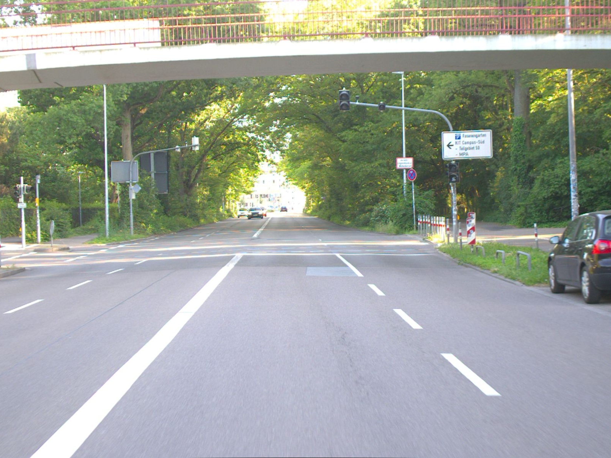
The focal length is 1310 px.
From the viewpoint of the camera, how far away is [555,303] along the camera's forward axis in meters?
21.3

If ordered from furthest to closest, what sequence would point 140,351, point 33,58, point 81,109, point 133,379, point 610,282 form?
1. point 81,109
2. point 33,58
3. point 610,282
4. point 140,351
5. point 133,379

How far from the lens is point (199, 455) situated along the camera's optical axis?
7.98 meters

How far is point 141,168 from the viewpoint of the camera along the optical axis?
77.1 meters

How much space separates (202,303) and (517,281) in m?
8.91

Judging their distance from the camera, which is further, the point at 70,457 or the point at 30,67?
the point at 30,67

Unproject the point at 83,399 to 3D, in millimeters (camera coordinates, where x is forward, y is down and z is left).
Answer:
(10356, 1346, 1762)

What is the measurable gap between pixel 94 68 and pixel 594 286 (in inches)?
677

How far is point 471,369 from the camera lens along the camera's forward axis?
1247 centimetres

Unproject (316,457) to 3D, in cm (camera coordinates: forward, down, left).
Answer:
(791, 137, -7)

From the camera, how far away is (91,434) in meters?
8.76

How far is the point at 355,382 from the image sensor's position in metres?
11.3

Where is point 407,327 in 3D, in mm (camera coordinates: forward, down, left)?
(16663, 1247, -1296)

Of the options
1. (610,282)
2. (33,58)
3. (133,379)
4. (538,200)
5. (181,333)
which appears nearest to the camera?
(133,379)

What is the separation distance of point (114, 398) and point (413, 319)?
808cm

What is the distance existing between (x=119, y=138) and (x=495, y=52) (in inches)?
1587

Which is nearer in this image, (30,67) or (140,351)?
(140,351)

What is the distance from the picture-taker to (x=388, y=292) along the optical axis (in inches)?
913

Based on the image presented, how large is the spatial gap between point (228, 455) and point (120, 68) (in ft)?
89.8

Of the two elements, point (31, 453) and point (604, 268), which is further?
point (604, 268)

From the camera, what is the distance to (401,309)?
19602 mm

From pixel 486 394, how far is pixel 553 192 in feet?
183

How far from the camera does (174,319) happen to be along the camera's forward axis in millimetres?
17508
